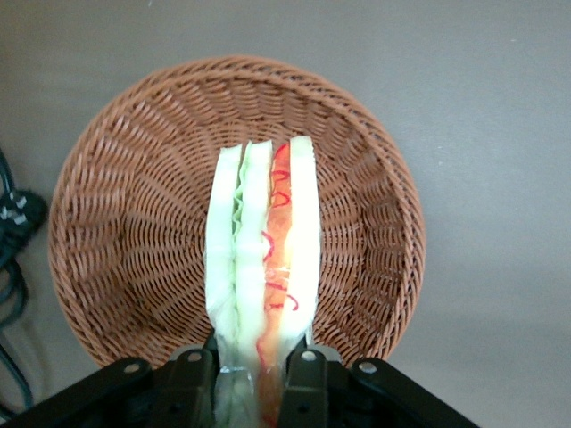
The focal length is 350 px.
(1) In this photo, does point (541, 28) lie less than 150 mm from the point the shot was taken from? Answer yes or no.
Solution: no
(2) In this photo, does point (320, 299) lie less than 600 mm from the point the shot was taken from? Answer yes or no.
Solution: yes
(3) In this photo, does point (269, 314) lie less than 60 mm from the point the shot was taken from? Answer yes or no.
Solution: no
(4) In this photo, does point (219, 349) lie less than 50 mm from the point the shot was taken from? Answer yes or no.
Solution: no
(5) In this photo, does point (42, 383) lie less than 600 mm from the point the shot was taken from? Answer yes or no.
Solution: yes
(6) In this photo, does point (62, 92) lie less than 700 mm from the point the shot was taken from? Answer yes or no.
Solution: yes
